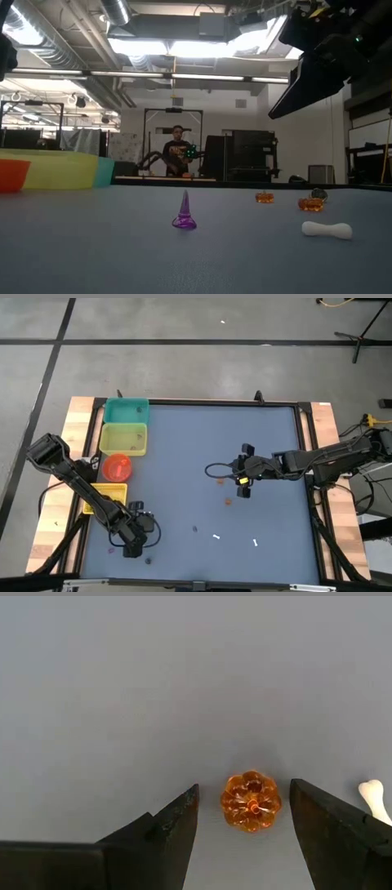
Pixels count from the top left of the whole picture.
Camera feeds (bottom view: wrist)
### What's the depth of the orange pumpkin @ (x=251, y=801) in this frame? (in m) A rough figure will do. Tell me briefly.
Along the camera's viewing axis, the orange pumpkin @ (x=251, y=801) is 0.10 m out.

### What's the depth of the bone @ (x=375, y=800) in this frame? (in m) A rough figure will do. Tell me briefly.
Along the camera's viewing axis, the bone @ (x=375, y=800) is 0.10 m out.

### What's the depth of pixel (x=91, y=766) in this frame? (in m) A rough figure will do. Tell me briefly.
Along the camera's viewing axis, pixel (x=91, y=766) is 0.11 m out.

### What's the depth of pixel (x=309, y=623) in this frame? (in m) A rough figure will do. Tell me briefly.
Along the camera's viewing axis, pixel (x=309, y=623) is 0.10 m out.

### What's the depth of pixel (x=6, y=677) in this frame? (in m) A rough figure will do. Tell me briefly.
Along the camera's viewing axis, pixel (x=6, y=677) is 0.10 m out.

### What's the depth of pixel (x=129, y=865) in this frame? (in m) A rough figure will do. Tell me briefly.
Along the camera's viewing axis, pixel (x=129, y=865) is 0.04 m out.

